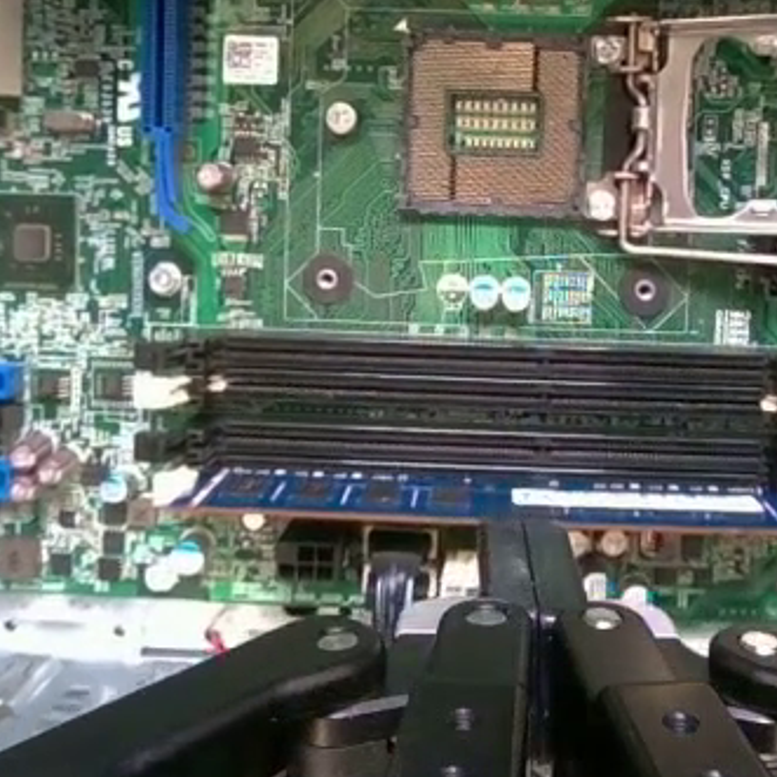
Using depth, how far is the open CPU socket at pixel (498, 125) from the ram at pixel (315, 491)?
around 0.093 m
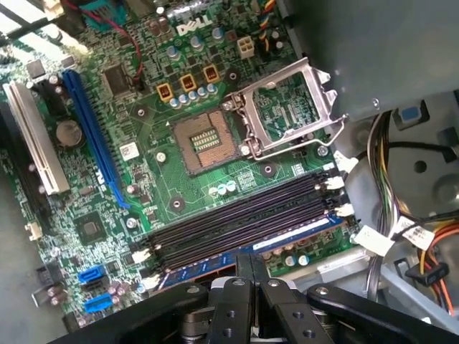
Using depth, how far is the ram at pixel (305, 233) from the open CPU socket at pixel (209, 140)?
around 0.097 m
